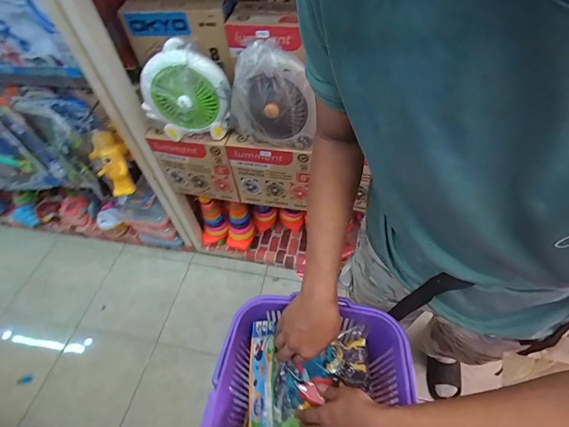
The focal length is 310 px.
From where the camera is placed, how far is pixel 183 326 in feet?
4.608

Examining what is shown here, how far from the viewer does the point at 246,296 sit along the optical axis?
148.9 centimetres

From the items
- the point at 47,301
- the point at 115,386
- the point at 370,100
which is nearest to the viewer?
the point at 370,100

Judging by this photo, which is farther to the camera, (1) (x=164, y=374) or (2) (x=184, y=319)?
(2) (x=184, y=319)

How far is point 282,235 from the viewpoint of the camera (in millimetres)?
1585

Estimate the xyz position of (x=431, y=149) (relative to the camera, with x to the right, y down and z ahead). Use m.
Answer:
(0.128, -0.055, 0.268)

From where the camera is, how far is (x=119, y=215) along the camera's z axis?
5.034 feet

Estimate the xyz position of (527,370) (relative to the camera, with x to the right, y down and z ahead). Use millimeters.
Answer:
(372, 241, 474)

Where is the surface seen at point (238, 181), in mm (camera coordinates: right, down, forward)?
(-158, -111, 1064)

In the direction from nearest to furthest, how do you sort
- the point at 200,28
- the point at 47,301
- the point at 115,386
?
the point at 200,28 → the point at 115,386 → the point at 47,301

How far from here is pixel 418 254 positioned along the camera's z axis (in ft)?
1.353

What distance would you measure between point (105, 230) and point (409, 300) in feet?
4.961

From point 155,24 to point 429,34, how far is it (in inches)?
33.18

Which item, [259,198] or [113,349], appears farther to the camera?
[113,349]

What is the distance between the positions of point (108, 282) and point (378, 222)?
1.501 metres

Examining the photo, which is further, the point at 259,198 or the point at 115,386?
the point at 115,386

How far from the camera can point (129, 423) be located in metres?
1.170

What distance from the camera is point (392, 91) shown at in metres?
0.257

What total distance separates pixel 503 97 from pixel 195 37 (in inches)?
32.32

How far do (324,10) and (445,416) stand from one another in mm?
420

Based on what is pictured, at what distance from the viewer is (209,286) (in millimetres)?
1538

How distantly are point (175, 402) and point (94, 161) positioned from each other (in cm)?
96.0

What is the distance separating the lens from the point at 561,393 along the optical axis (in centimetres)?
28.4
